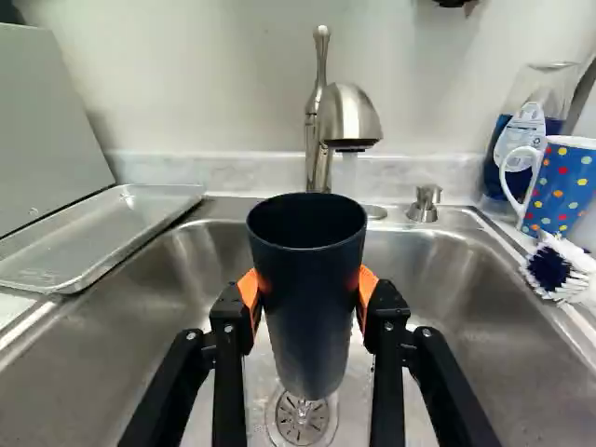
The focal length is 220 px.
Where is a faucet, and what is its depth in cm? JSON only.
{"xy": [423, 209], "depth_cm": 40.0}
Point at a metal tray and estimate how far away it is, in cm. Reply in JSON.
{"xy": [59, 255], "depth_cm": 33.5}
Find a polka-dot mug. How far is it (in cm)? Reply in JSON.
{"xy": [560, 193], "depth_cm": 29.8}
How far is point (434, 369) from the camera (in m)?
0.101
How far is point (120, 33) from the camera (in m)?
0.409
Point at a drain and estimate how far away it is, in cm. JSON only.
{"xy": [301, 423], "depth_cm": 33.3}
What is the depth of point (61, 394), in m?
0.234
